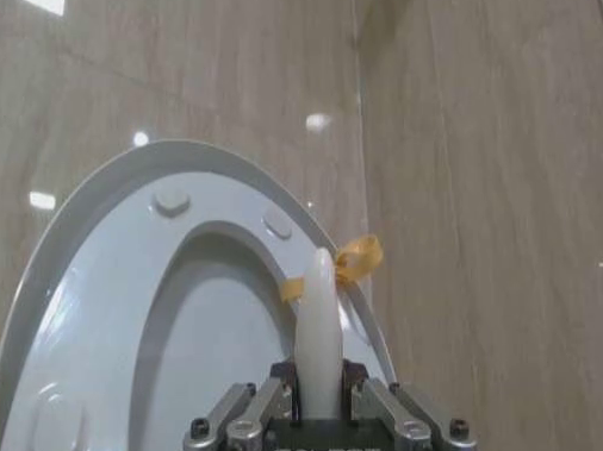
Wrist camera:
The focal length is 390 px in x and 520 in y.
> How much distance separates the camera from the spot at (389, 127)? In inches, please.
The camera is separated from the spot at (389, 127) by 39.7 in.
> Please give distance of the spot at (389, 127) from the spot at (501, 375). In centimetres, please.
The segment joining the spot at (389, 127) and the spot at (501, 375) has a length of 54.0 cm.
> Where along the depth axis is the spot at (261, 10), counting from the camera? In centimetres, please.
The camera sees the spot at (261, 10) at a depth of 99.5 cm.
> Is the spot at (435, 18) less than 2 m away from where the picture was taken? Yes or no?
yes
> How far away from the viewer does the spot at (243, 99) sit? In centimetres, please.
In camera coordinates, the spot at (243, 99) has a depth of 88.2 cm.
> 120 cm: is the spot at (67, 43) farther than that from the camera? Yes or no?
no
